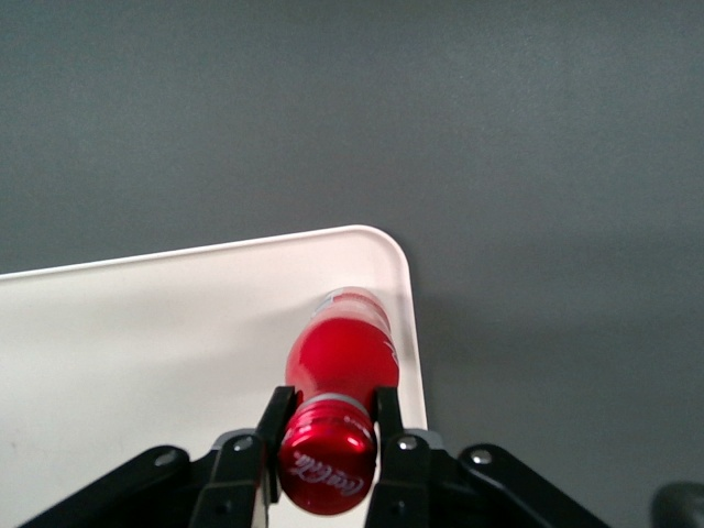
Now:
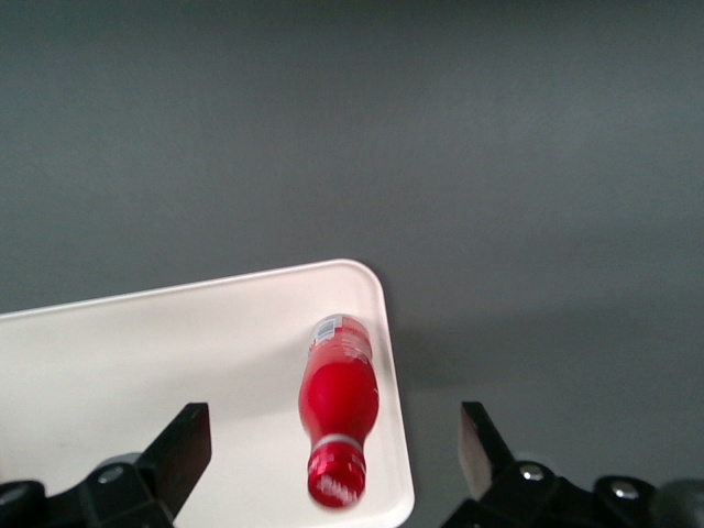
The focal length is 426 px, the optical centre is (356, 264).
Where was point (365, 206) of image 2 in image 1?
[386, 159]
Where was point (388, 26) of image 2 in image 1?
out of view
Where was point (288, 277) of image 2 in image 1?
[294, 244]
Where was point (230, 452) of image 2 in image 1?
hidden
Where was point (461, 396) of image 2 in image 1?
[495, 389]
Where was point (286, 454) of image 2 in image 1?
hidden
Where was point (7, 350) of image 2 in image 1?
out of view
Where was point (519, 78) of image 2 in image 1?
out of view
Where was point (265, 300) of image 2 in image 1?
[266, 271]
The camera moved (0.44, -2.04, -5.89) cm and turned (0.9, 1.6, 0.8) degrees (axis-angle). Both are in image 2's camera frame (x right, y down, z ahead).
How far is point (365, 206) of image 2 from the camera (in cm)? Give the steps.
Match in image 1: (386, 159)
Lens distortion: small
With the camera's turn undone = (386, 159) rotated by (-0.9, -1.6, -0.8) degrees = (373, 166)
Shift in y = 166 − 206 = -40 px
Pixels from centre = 166 − 264 = -98 px
Depth = (focal length × move down − pixels from centre × move ahead) ÷ shift = (426 × (-2.04) − (-98) × (-5.89)) ÷ (-40) = (-869.04 − 577.22) ÷ (-40) = -1446.26 ÷ (-40) = 36.2 cm
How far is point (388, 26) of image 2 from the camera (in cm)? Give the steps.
Match in image 1: out of view, so can't triangulate
Depth ≈ 34.0 cm
